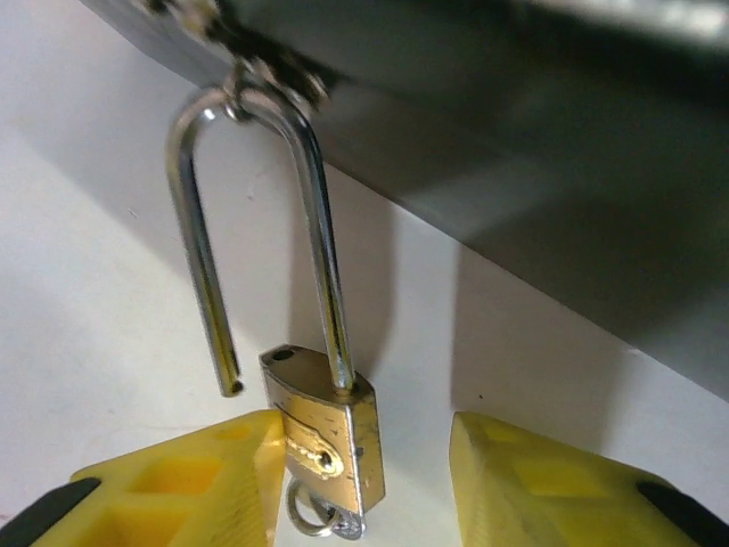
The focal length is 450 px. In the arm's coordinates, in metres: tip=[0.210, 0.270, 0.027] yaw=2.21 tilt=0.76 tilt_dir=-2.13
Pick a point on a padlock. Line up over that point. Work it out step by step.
Padlock: pixel (325, 439)
Going straight down, the gripper lands at: (368, 433)
Gap right in the image ≈ -0.004 m
Gap up in the image ≈ 0.000 m
Image right, in the arm's axes = (cos(yaw), sin(yaw)) = (cos(2.21), sin(2.21)) = (-0.597, 0.803)
Image up, in the arm's axes = (-sin(yaw), cos(yaw)) = (-0.803, -0.597)
Move = gap right × image right + gap up × image up = -0.004 × (-0.597, 0.803) + 0.000 × (-0.803, -0.597) = (0.002, -0.003) m
New position = tip + move = (0.210, 0.270) + (0.002, -0.003) = (0.212, 0.267) m
Length of the move = √(0.002² + (-0.003)²) = 0.004 m
Lined up before the move (within 0.02 m)? 0.004 < 0.02, so yes
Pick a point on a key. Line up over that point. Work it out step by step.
Key: pixel (359, 527)
Going straight down, the gripper lands at: (368, 433)
Gap right in the image ≈ -0.004 m
Gap up in the image ≈ -0.021 m
Image right, in the arm's axes = (cos(yaw), sin(yaw)) = (cos(2.21), sin(2.21)) = (-0.597, 0.803)
Image up, in the arm's axes = (-sin(yaw), cos(yaw)) = (-0.803, -0.597)
Move = gap right × image right + gap up × image up = -0.004 × (-0.597, 0.803) + (-0.021) × (-0.803, -0.597) = (0.019, 0.009) m
New position = tip + move = (0.210, 0.270) + (0.019, 0.009) = (0.229, 0.279) m
Length of the move = √(0.019² + 0.009²) = 0.021 m
Lined up before the move (within 0.02 m)? 0.021 ≥ 0.02, so no
